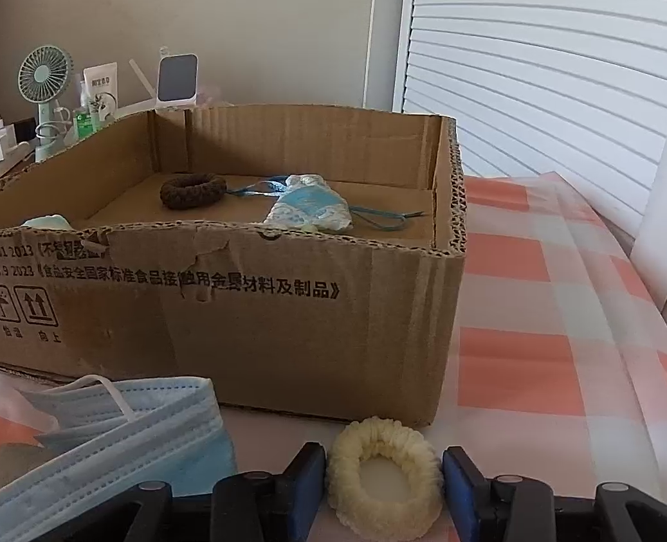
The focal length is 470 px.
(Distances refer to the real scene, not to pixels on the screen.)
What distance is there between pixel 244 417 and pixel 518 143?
19.68 inches

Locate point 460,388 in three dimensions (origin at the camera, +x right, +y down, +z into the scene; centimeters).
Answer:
(5.3, 4.9, 19.2)

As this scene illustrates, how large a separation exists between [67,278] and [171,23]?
0.882 metres

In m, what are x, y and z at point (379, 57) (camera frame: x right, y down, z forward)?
(0.086, -0.455, 0.942)

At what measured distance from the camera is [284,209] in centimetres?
26.8

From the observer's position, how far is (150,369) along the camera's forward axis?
17.8cm

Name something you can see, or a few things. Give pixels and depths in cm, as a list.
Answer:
- cream scrunchie (383, 497): 12.5 cm
- fan (43, 92): 67.7 cm
- cardboard box (271, 305): 15.2 cm

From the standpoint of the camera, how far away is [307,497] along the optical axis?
102mm

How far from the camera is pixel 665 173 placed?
281 mm

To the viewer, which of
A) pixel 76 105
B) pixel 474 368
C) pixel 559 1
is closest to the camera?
pixel 474 368

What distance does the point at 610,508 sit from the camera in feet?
0.226

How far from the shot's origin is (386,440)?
13.5 cm

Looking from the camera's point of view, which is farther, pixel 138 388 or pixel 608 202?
pixel 608 202

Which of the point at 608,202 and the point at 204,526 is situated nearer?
the point at 204,526

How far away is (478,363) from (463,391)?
2.1 centimetres

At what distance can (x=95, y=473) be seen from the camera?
111 millimetres

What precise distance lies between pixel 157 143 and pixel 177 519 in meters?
0.369

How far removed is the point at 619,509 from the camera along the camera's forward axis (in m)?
0.067
